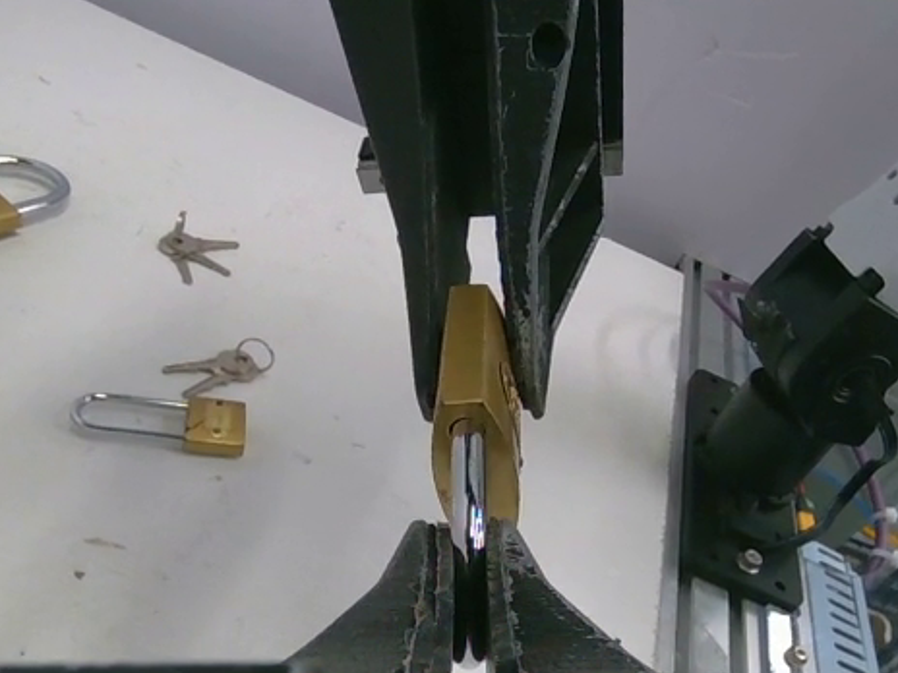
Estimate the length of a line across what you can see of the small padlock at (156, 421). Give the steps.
True size ≈ 7.5 cm
Edge pixels: (71, 415), (245, 429)
Size in pixels = √((245 − 71)² + (429 − 415)²) = 175 px
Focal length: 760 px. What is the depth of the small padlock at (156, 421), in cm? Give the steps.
Depth = focal length × true size ÷ size in pixels = 760 × 7.5 ÷ 175 = 32.6 cm
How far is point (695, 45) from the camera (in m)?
0.607
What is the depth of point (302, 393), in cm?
39.4
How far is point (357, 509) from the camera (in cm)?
35.0
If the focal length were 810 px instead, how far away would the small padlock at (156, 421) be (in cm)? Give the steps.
Depth = focal length × true size ÷ size in pixels = 810 × 7.5 ÷ 175 = 34.7 cm
